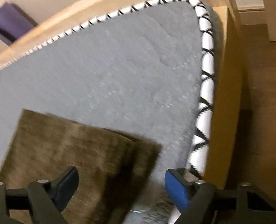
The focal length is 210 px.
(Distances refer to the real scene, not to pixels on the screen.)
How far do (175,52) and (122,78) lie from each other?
0.07 metres

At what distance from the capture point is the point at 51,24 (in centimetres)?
48.4

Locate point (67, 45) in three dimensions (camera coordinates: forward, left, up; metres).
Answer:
(0.443, 0.160, 0.158)

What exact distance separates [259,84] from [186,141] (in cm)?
56.8

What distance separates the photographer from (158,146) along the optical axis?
0.18m

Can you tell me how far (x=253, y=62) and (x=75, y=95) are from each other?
2.079 ft

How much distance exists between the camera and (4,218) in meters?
0.05

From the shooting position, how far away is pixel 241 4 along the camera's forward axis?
640mm

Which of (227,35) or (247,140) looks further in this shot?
(247,140)

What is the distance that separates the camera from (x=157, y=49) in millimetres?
254

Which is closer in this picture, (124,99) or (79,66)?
(124,99)

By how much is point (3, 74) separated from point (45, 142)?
0.70m

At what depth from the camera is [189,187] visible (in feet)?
0.30

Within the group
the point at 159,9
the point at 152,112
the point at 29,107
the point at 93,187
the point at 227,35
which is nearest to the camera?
the point at 93,187

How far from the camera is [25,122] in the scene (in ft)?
0.90

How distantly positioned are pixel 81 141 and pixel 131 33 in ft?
0.67

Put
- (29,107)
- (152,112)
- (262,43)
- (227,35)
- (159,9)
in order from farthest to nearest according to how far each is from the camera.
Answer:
(262,43)
(29,107)
(159,9)
(227,35)
(152,112)

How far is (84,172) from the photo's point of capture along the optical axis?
169mm

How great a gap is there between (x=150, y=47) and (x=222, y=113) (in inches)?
4.99

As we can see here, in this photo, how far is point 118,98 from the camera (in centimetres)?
24.6

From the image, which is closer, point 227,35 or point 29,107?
point 227,35

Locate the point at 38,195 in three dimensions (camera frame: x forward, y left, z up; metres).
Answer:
(0.074, 0.041, -0.034)

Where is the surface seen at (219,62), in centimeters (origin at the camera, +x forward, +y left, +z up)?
(20.8, -9.0, 5.4)
